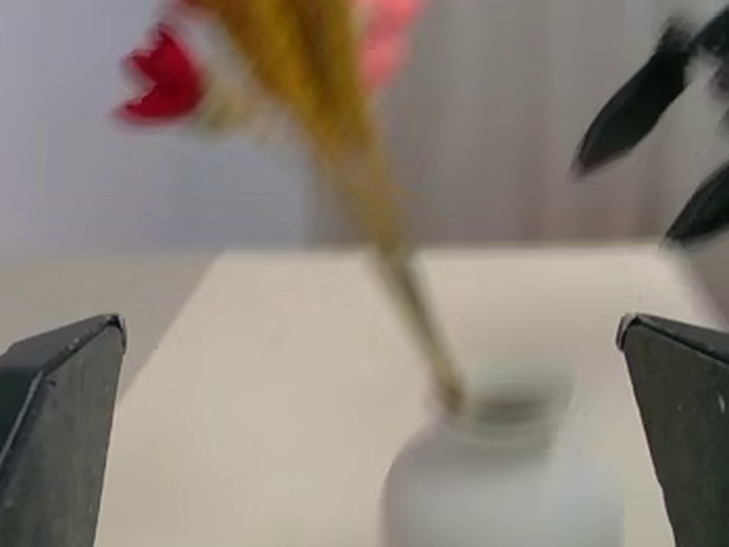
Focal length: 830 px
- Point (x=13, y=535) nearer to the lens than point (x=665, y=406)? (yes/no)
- yes
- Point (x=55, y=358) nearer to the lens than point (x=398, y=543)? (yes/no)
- yes
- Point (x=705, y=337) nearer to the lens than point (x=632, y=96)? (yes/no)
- yes
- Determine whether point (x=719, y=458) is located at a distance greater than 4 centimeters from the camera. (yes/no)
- yes
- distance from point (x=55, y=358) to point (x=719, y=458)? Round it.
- 7 centimeters
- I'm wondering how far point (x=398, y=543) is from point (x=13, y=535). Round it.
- 21 centimeters
